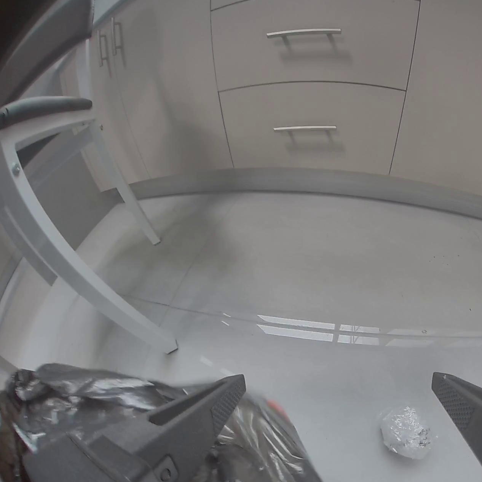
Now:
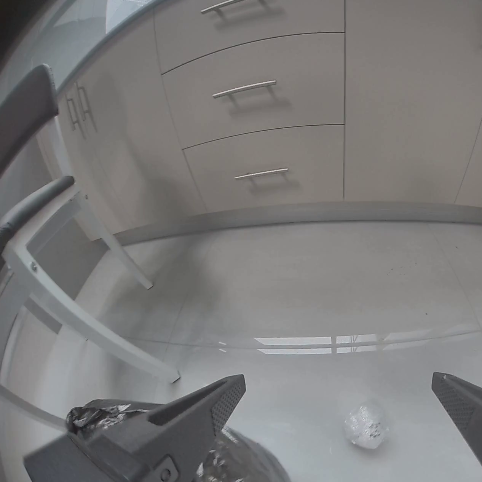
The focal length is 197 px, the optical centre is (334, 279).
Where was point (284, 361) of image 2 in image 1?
[310, 344]
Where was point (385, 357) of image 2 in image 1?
[428, 352]
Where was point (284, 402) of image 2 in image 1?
[305, 394]
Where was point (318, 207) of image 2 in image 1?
[358, 180]
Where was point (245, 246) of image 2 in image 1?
[271, 210]
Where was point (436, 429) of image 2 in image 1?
hidden
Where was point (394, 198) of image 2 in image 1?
[442, 182]
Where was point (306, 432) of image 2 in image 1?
[330, 433]
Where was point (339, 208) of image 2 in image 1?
[379, 184]
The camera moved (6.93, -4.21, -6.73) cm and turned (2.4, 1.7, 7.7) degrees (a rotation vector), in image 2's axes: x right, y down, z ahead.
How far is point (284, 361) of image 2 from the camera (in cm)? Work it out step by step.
In image 1: (310, 344)
Lens distortion: too large to triangulate
Depth ≈ 39.0 cm
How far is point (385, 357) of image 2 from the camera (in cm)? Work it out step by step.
In image 1: (428, 352)
Lens distortion: too large to triangulate
Depth ≈ 39.4 cm
